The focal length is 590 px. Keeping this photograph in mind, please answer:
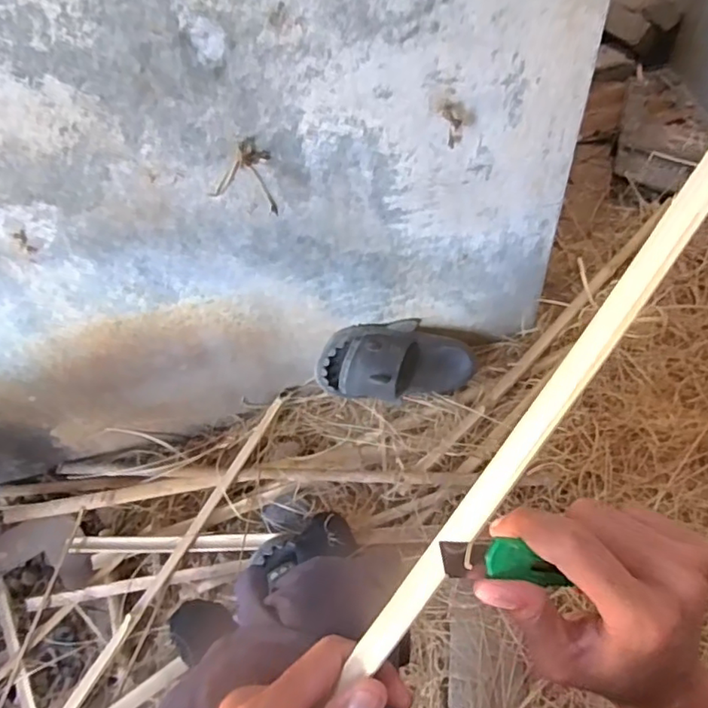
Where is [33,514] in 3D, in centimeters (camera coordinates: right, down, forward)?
(-56.8, 29.3, 107.7)

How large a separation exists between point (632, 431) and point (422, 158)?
21.65 inches

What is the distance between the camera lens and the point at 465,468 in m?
0.987

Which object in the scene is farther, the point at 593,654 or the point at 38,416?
the point at 38,416

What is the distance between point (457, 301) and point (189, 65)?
55.3 cm

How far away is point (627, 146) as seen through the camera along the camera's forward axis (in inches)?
52.84

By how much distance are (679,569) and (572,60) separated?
653 mm

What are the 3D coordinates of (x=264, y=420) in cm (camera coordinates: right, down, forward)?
(-15.6, 12.6, 107.0)

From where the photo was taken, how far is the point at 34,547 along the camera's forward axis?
3.427 feet

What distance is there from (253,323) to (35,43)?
45.2 centimetres

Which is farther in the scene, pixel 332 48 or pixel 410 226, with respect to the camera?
pixel 410 226

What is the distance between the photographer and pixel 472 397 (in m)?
1.047

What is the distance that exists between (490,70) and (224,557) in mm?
840

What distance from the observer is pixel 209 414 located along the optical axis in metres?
1.115

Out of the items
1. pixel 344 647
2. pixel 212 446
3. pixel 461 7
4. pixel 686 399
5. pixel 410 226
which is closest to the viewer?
pixel 344 647

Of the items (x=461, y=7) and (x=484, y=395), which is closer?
(x=461, y=7)

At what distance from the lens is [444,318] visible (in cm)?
104.9

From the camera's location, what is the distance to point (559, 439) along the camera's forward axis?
982 mm

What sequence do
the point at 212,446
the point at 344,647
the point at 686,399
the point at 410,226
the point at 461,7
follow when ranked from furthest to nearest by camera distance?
the point at 212,446 > the point at 686,399 > the point at 410,226 > the point at 461,7 > the point at 344,647

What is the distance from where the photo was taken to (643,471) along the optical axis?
0.905 m

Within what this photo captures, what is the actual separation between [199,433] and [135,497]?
0.159m

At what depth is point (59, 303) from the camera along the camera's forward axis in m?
0.833

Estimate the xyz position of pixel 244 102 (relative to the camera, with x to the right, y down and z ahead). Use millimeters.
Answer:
(-114, -264, 676)
